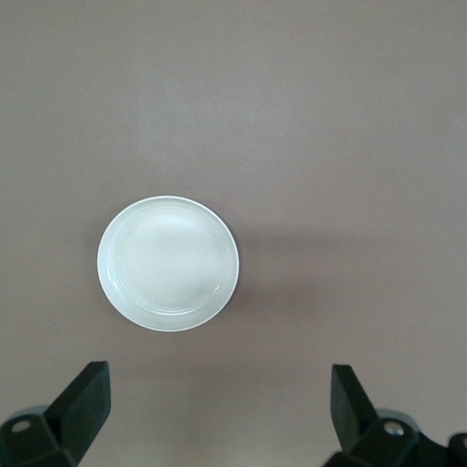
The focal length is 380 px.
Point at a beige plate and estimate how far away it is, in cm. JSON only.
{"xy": [169, 263], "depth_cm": 54.9}
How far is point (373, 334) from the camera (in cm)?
58.7
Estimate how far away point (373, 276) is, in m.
0.573
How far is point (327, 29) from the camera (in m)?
0.509
